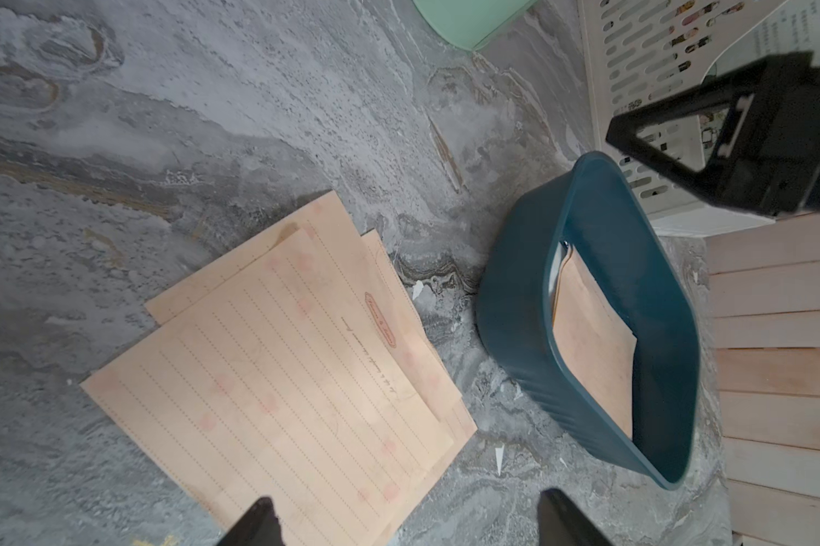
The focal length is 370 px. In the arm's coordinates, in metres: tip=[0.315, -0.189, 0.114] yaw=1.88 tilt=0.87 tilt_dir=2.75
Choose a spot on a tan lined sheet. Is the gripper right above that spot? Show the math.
Tan lined sheet: at (263, 396)
Spot straight below the gripper: (282, 440)
Error right in the image: about -0.009 m
Error up in the image: about 0.020 m
Image right, in the arm's axes = (cos(yaw), sin(yaw)) = (cos(1.88), sin(1.88)) = (-0.304, 0.953)
Image up, in the arm's axes = (-sin(yaw), cos(yaw)) = (-0.953, -0.304)
Move = error right * image right + error up * image up = -0.009 * (-0.304, 0.953) + 0.020 * (-0.953, -0.304) = (-0.016, -0.015) m
Goal = tip + move = (0.315, -0.189) + (-0.016, -0.015) = (0.299, -0.204) m
Distance to move = sqrt((-0.016)^2 + (-0.015)^2) = 0.022 m
Lined up (within 0.02 m)? 0.022 >= 0.02, so no
